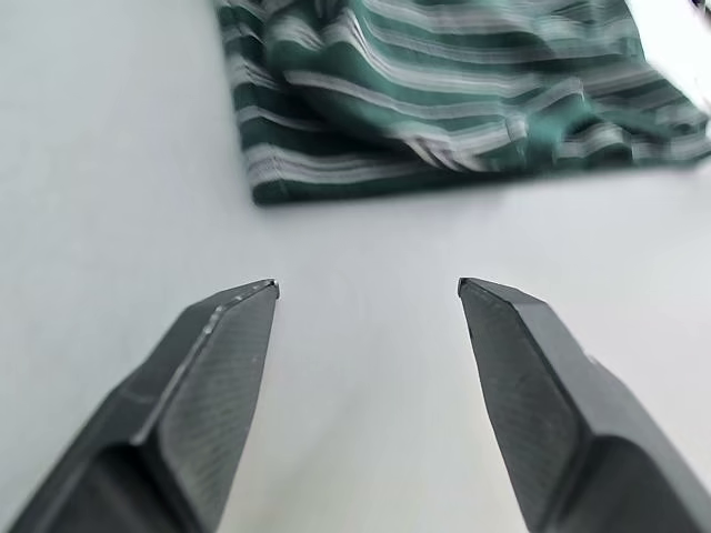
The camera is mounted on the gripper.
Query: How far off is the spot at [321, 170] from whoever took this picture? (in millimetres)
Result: 138 millimeters
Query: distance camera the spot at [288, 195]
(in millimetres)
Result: 131 millimeters
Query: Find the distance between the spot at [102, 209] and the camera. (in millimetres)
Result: 114 millimeters
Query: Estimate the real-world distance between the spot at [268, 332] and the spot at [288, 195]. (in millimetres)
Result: 62 millimeters
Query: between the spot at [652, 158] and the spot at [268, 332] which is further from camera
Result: the spot at [652, 158]
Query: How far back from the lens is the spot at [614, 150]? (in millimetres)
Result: 214 millimeters
